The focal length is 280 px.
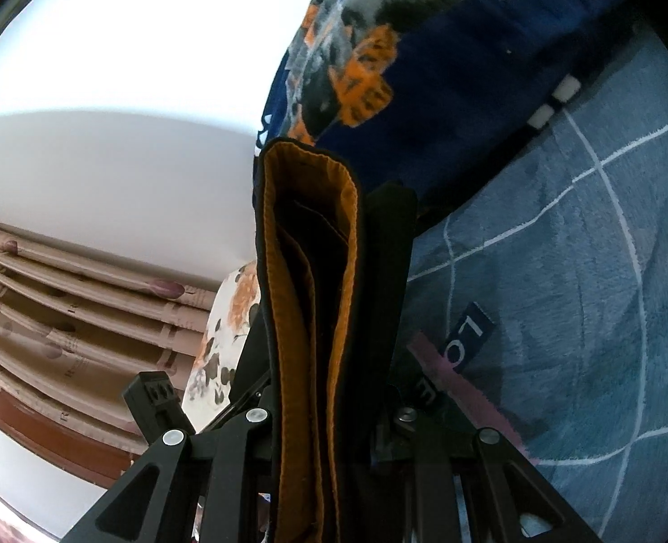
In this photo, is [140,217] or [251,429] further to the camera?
[140,217]

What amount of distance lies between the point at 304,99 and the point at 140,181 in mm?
502

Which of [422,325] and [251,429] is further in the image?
[422,325]

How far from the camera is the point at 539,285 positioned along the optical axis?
110 millimetres

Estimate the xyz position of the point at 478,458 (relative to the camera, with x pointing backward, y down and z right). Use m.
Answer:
(-0.058, 0.052, 0.042)

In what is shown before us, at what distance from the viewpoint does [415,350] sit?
182 millimetres

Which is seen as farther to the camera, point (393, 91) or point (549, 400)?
point (393, 91)

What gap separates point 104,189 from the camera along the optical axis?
51.0cm

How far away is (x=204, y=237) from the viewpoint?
71.6 cm

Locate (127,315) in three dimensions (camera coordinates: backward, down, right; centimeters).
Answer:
(-80.2, 15.0, -76.0)

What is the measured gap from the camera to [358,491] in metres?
0.061

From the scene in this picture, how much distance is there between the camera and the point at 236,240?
0.719 m

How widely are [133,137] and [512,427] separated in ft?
2.124

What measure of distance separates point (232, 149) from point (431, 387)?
1.557 feet

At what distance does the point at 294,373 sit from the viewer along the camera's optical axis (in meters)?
0.081

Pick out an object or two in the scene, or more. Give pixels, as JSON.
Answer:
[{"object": "pants", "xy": [312, 345]}]

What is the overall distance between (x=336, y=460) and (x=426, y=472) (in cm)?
2.7

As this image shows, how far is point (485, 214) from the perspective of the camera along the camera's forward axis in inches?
6.13
